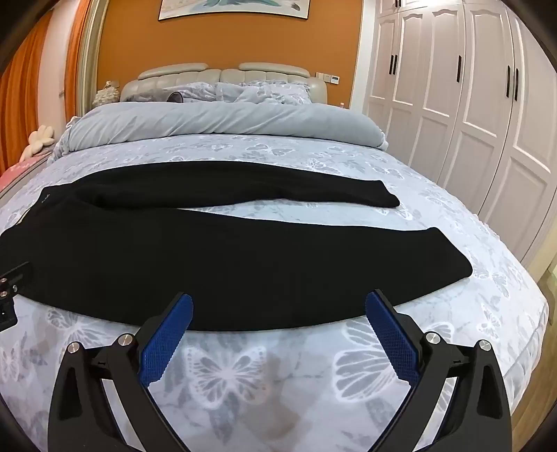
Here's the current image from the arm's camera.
Q1. Where along the depth axis is the surface at (291,354), counting from the camera?
Options: 27.2 centimeters | 16.0 centimeters
A1. 16.0 centimeters

Q2. Find the distance between the surface at (317,319) and the camera.
Options: 18.8 centimeters | 97.2 centimeters | 32.5 centimeters | 56.2 centimeters
A2. 18.8 centimeters

Q3. How much distance separates the camera from the surface at (221,355)?
Options: 15.2 centimeters | 56.8 centimeters | 29.4 centimeters | 109.6 centimeters
A3. 15.2 centimeters

Q4. How far is the surface at (390,87) from me, looking through this camera?
Options: 241.2 centimeters | 146.6 centimeters
A4. 146.6 centimeters

Q5. distance camera the surface at (269,271)
Options: 34.5 centimeters | 22.9 centimeters
A5. 22.9 centimeters

Q6. From the camera's point of view, which is nearer: the surface at (184,274) or the surface at (379,390)?
Options: the surface at (184,274) | the surface at (379,390)
A6. the surface at (379,390)

